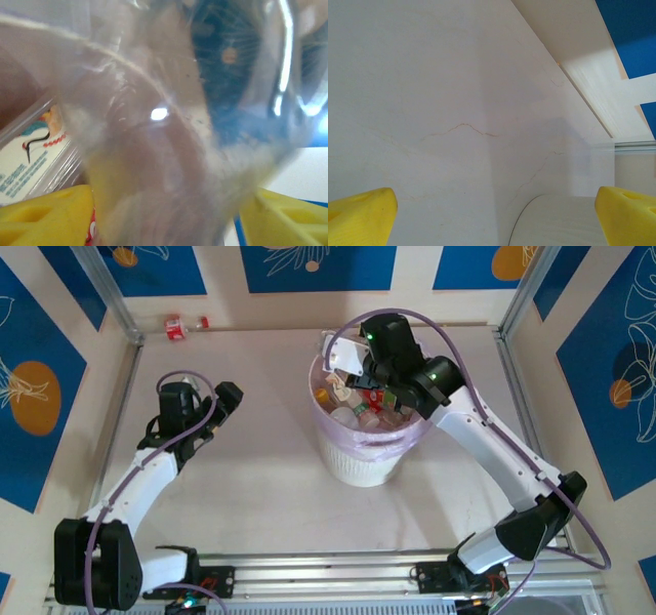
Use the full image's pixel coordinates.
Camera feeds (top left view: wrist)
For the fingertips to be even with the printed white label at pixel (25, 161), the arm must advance 0.033 m.
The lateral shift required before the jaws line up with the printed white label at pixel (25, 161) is 0.090 m left.
